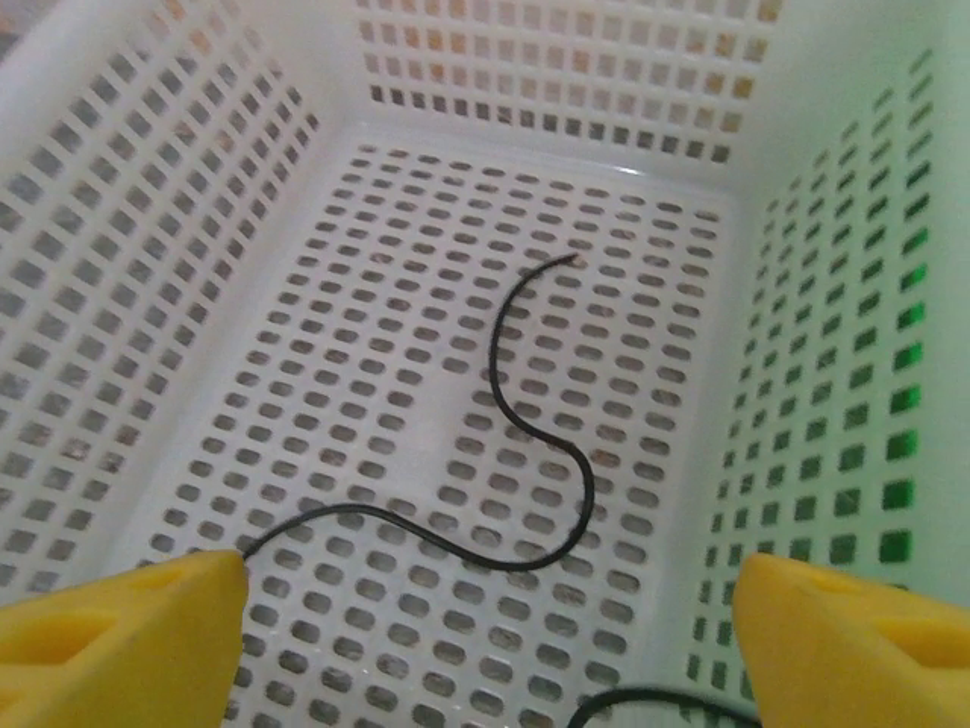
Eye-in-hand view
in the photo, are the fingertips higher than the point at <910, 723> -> Yes.
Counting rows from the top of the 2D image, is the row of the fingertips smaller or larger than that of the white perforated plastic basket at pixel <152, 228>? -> Larger.
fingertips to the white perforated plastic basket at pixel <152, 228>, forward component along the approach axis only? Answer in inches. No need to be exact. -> About 5 inches.
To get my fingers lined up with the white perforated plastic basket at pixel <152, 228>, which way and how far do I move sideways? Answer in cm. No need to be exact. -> Left by 12 centimeters.
